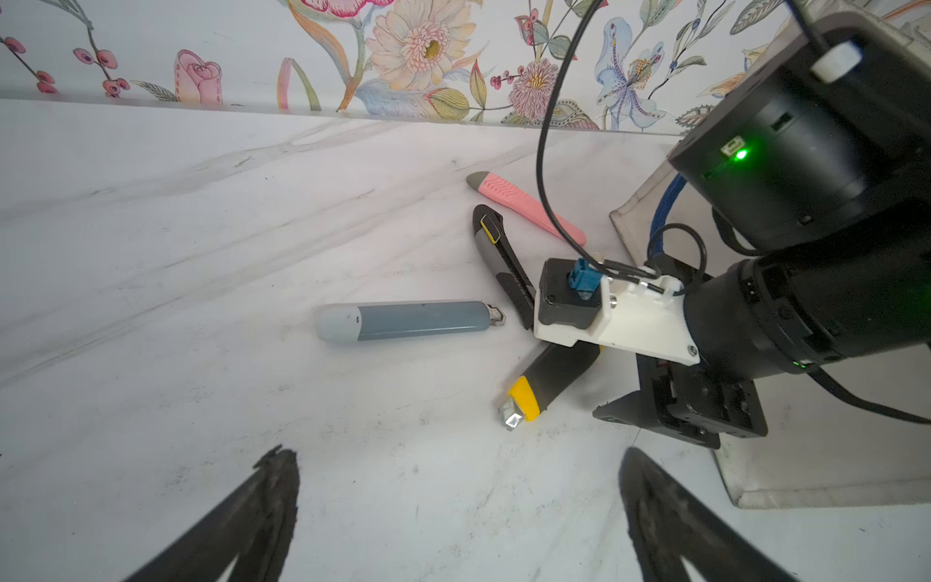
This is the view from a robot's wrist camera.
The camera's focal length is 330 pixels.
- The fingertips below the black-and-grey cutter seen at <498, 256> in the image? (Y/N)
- Y
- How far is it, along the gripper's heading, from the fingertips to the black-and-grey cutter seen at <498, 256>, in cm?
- around 24 cm
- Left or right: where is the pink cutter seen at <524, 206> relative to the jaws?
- right
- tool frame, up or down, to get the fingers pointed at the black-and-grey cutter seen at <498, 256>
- down
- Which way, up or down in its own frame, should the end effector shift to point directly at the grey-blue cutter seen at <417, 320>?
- down
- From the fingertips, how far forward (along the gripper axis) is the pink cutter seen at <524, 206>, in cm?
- around 32 cm
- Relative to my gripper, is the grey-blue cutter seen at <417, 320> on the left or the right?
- left
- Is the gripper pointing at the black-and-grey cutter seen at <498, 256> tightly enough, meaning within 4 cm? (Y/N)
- N
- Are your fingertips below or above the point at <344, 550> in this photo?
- above
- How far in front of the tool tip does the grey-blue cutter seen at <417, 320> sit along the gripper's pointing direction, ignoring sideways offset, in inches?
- around 7 in
